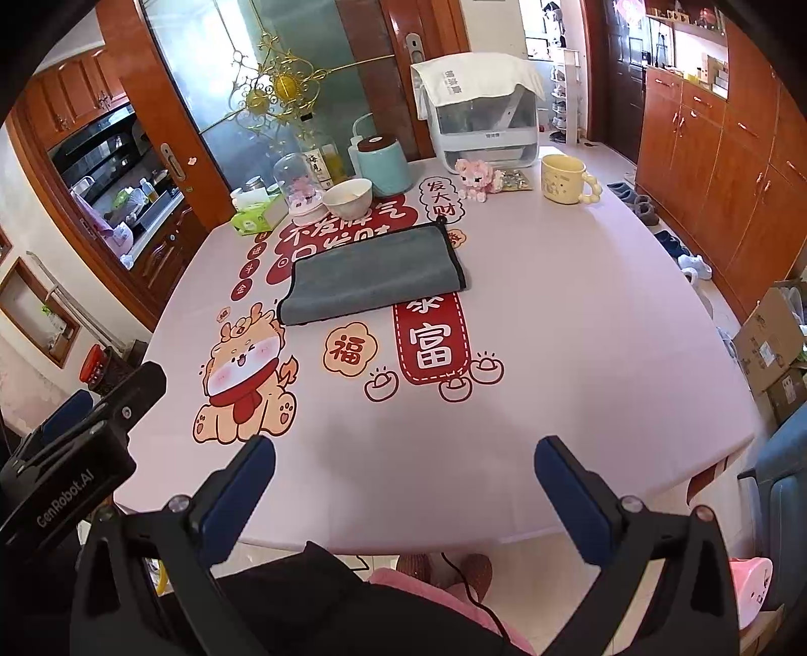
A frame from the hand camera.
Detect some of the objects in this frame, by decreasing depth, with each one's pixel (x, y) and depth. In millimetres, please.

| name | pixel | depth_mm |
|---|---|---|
| green tissue pack | [264, 216] | 663 |
| glass bottle | [320, 150] | 654 |
| white bowl | [349, 200] | 621 |
| clear plastic storage box | [499, 131] | 544 |
| pink toy figurine | [479, 178] | 541 |
| gray folded cloth | [415, 262] | 477 |
| yellow mug | [563, 176] | 467 |

